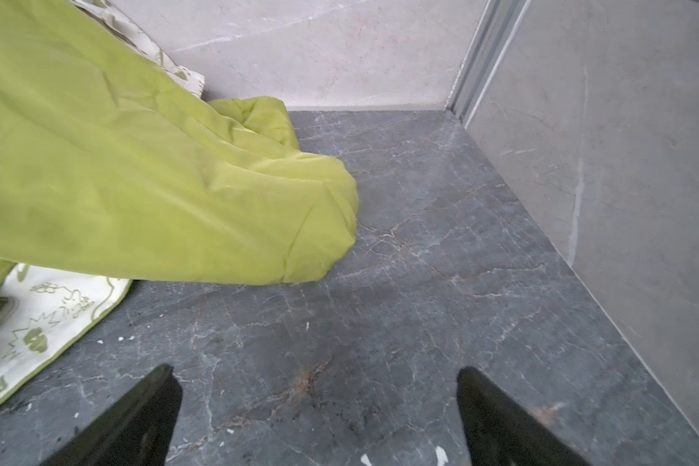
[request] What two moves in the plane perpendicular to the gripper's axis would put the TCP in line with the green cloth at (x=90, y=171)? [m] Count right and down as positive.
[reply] (-0.153, -0.025)
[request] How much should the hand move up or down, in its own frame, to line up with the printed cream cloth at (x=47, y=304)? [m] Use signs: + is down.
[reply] 0.062
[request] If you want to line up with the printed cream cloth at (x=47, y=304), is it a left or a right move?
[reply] left
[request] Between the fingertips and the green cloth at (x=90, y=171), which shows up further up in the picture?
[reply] the green cloth at (x=90, y=171)
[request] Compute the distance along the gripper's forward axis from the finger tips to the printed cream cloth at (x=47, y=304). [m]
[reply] 0.100
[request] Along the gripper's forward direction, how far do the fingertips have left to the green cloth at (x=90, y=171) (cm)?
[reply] 12.7
